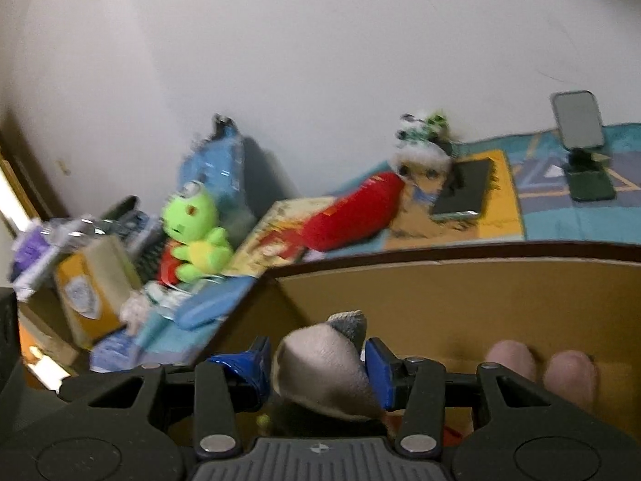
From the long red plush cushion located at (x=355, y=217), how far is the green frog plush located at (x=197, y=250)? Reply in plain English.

A string stretched from the long red plush cushion located at (x=355, y=217) to the green frog plush located at (x=197, y=250) would measure 308 mm.

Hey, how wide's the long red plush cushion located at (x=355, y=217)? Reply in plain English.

To grasp the long red plush cushion located at (x=355, y=217), the gripper must open about 69 mm.

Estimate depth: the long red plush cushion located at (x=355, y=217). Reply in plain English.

In this image, the depth of the long red plush cushion located at (x=355, y=217) is roughly 477 mm.

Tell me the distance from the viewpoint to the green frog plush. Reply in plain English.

The distance between the lens and the green frog plush is 604 mm.

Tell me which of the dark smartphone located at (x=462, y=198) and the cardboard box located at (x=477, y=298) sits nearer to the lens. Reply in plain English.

Of the dark smartphone located at (x=462, y=198) and the cardboard box located at (x=477, y=298), the shallower in depth is the cardboard box.

